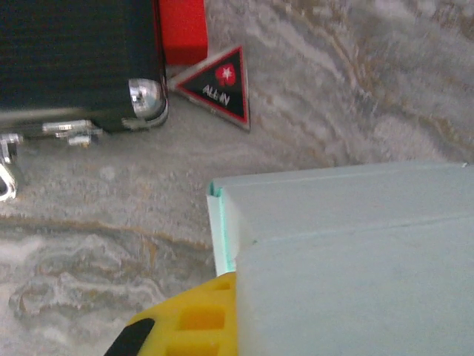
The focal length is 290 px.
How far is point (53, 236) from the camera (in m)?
0.200
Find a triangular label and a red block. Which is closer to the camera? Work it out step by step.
Triangular label: at (215, 84), depth ≈ 21.1 cm
Red block: at (181, 16), depth ≈ 18.8 cm
Depths: 18.8 < 21.1
Closer: red block
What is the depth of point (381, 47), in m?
0.238
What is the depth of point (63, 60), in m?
0.143
